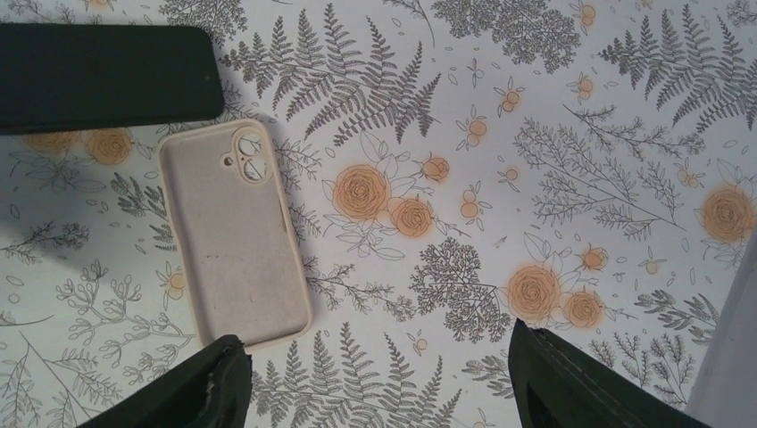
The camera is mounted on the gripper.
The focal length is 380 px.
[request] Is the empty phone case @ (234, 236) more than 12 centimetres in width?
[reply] No.
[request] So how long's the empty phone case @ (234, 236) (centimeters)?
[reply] 15.3 centimetres.
